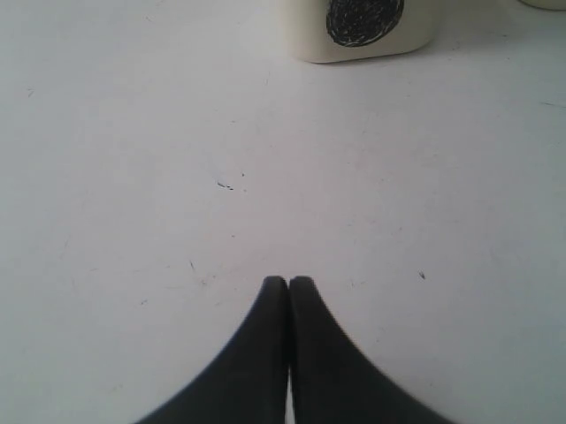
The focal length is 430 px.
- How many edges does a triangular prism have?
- A triangular prism has nine edges.
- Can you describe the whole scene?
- A whitish surface with small dark marks and scratches fills most of the view. At the top, a cream object with rounded corners and a dark rounded patch is cut off by the edge, and a bit of another pale object shows in the top right corner. Dark, pointed gripper parts come in from the bottom.
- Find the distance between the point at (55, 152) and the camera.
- The camera is 365 millimeters from the point at (55, 152).
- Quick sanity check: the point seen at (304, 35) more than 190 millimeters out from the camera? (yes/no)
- Yes.
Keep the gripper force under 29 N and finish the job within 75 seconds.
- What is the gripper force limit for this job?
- Under 29 N
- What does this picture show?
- It shows a pale, scuffed surface seen from above a dark gripper, with part of a cream-coloured object at the top edge.
